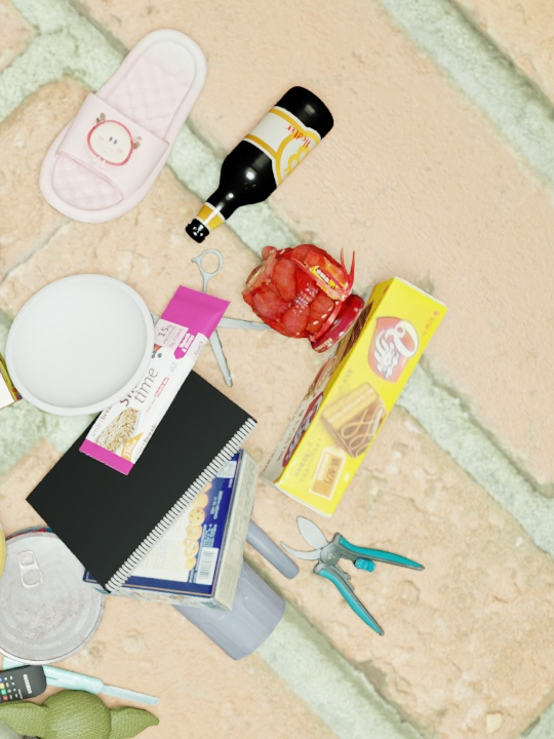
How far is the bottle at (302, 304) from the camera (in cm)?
93.0
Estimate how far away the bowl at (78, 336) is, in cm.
93.0
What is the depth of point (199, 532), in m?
0.869
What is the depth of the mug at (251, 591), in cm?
94.0
